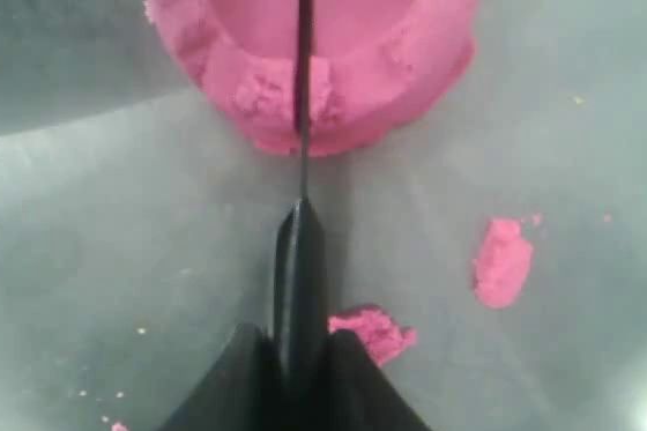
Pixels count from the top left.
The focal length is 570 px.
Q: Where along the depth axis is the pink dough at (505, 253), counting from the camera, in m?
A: 0.136 m.
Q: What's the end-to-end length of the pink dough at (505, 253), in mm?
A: 21 mm.
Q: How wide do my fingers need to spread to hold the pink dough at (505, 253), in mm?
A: 13 mm.
